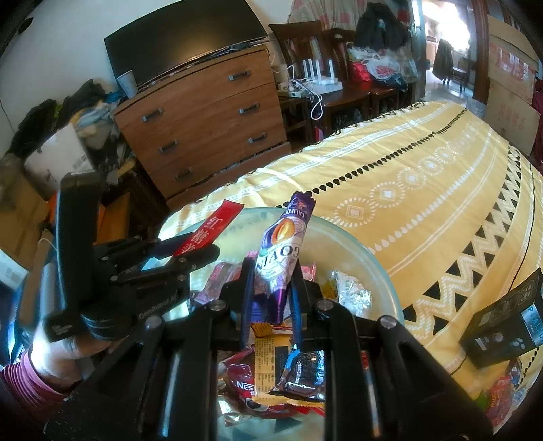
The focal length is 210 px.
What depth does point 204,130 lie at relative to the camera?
36.88 inches

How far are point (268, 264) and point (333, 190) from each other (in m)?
0.380

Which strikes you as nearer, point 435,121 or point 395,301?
point 395,301

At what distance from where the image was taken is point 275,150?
1.183 meters

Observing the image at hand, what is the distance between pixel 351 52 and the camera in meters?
1.190

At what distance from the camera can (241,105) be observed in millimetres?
933

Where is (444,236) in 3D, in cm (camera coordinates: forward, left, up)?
(31.8, -36.8, -4.4)

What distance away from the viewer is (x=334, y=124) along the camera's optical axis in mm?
1182

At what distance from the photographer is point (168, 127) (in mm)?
843

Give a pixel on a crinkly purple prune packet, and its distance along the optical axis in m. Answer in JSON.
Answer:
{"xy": [283, 247], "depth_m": 0.111}

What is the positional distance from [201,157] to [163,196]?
12.35 inches

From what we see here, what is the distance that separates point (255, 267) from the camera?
4.49 inches

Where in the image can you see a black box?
(506,323)

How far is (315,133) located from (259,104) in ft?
1.847

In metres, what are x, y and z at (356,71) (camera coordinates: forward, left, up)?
(1.248, -0.703, 1.144)

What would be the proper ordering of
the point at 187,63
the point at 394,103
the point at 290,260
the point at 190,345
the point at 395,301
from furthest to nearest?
the point at 394,103 → the point at 187,63 → the point at 395,301 → the point at 290,260 → the point at 190,345

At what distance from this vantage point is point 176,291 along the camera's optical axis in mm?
132

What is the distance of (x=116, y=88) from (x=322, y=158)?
123.8cm

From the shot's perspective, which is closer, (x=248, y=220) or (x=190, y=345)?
(x=190, y=345)
